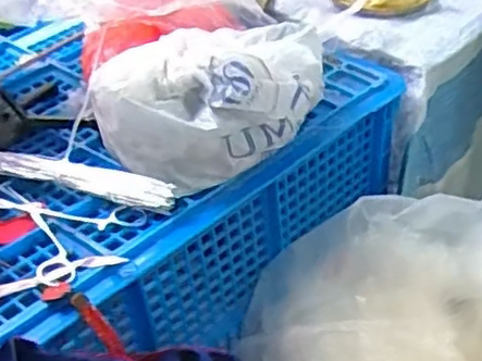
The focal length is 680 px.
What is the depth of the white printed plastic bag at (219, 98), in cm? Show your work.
Edge pixels: (101, 138), (323, 48)
Actual size: about 23.0 cm
Size in the image = sqrt((323 - 101)^2 + (138 - 48)^2) = 240 px
Depth = focal length * actual size / size in the image = 680 * 23.0 / 240 = 65.2 cm
